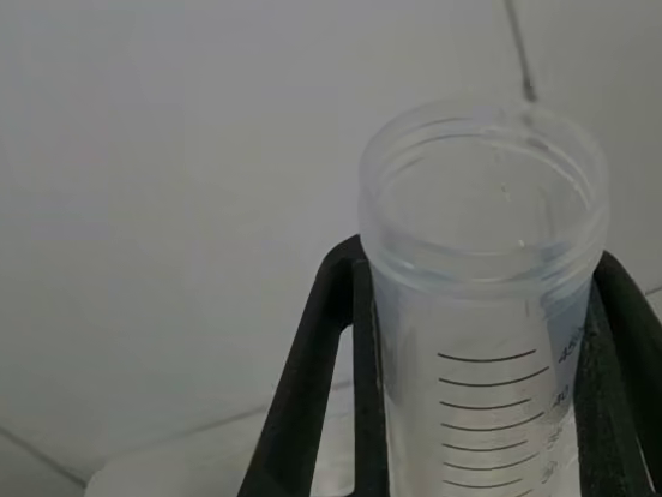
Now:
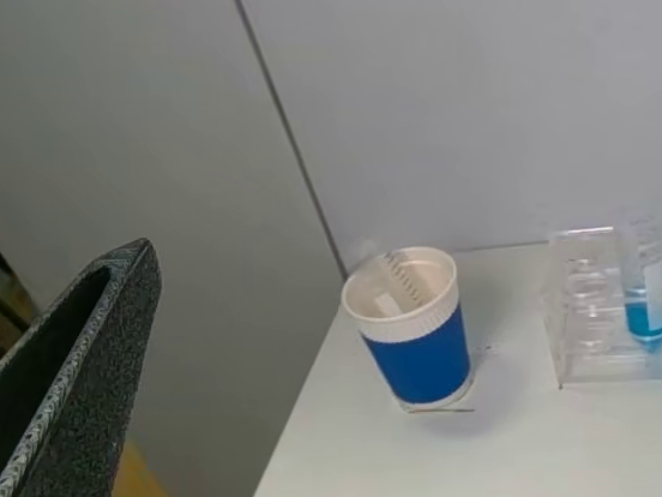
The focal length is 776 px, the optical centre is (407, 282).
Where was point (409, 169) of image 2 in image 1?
[97, 378]
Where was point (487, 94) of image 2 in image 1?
[160, 295]
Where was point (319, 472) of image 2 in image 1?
out of view
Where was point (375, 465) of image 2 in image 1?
out of view
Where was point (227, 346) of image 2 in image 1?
out of view
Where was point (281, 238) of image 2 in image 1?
out of view
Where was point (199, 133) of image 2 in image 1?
out of view
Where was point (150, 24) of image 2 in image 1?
out of view
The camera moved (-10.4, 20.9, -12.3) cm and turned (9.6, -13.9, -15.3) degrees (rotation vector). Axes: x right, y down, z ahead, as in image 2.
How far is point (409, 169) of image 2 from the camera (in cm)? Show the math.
In image 1: (97, 378)
Lens distortion: small
Without the rotation = (97, 378) rotated by (-9.6, 13.9, 15.3) degrees = (263, 443)
Disparity in y = 443 - 169 = 274 px
Pixels from centre = 443 - 282 = 161 px
Depth = (focal length * move down - pixels from centre * move ahead) / disparity = (776 * 20.9 - 161 * (-12.3)) / 274 = (16218.4 - (-1980.3)) / 274 = 18198.7 / 274 = 66.4 cm
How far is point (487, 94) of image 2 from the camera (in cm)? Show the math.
In image 1: (160, 295)
Lens distortion: small
Without the rotation = (160, 295) rotated by (-9.6, 13.9, 15.3) degrees = (341, 383)
Disparity in y = 383 - 94 = 289 px
Pixels from centre = 383 - 282 = 101 px
Depth = (focal length * move down - pixels from centre * move ahead) / disparity = (776 * 20.9 - 101 * (-12.3)) / 289 = (16218.4 - (-1242.3)) / 289 = 17460.7 / 289 = 60.4 cm
